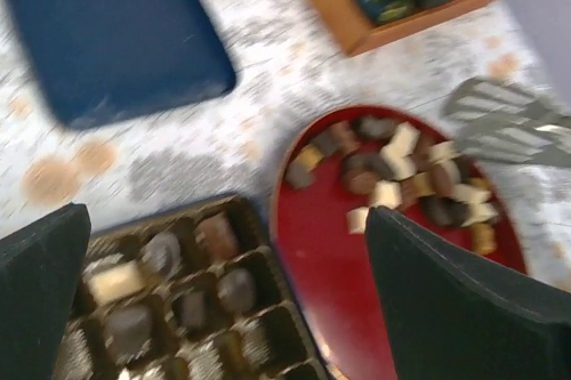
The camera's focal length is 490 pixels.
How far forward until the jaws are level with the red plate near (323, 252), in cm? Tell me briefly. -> 13.3 centimetres ahead.
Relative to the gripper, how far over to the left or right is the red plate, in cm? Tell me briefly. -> Looks like 8.3 centimetres to the right.
